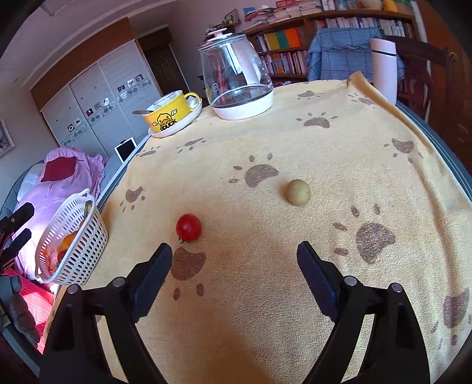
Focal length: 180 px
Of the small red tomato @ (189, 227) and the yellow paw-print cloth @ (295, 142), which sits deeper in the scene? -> The yellow paw-print cloth
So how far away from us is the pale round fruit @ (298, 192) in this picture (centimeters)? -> 17.0 cm
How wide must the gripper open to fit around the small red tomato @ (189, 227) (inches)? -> 1.1 in
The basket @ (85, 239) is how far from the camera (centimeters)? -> 18.4 cm
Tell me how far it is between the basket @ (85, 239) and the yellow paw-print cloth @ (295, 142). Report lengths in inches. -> 13.2 in
